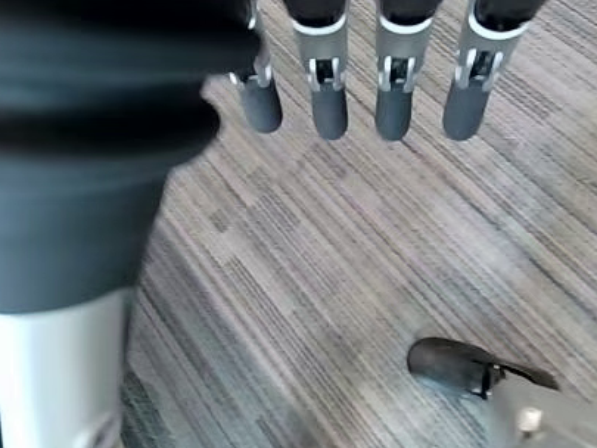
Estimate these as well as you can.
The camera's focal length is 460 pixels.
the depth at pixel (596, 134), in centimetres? Around 53.7 centimetres
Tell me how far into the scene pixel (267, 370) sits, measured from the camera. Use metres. Around 0.663 metres
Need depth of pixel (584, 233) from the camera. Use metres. Around 0.529 metres
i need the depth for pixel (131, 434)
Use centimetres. Around 73.0 centimetres
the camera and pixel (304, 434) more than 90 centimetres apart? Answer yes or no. No
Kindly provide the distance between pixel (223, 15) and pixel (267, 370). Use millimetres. Around 643 millimetres
